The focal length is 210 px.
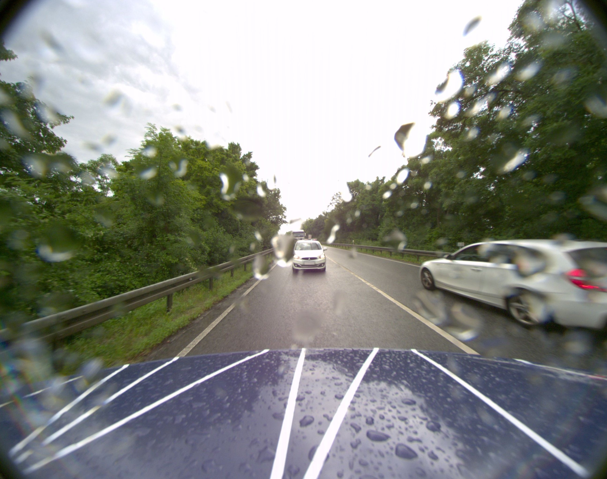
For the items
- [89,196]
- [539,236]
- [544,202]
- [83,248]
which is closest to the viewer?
[83,248]

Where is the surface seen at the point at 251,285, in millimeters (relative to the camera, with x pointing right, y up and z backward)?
(-1995, -1632, -7969)

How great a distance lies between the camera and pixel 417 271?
10.1 m

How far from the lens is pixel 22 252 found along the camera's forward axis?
10.3 feet

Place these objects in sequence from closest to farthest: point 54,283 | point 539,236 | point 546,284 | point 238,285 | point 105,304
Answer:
1. point 546,284
2. point 54,283
3. point 105,304
4. point 238,285
5. point 539,236

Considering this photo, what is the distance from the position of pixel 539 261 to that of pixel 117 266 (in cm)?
904

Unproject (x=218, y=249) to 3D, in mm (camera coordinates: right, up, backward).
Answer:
(-4363, -370, -10763)

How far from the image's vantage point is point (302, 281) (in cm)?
831

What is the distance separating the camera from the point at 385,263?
43.7 ft

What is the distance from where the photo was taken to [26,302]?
3.20 m

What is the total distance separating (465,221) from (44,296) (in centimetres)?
1858

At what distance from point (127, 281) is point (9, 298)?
2742mm

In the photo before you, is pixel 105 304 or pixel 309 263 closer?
pixel 105 304

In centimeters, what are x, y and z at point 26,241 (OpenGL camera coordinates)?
(-430, 2, -329)

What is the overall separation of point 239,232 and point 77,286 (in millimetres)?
12165

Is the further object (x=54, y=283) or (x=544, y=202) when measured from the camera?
(x=544, y=202)

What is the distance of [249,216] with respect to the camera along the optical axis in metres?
25.3

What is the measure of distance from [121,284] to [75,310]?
7.35 feet

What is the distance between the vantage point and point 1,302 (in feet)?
9.44

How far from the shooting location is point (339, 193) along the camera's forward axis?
44864 mm

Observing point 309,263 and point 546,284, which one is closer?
point 546,284

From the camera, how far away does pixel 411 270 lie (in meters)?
10.3

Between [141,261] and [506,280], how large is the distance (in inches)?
341
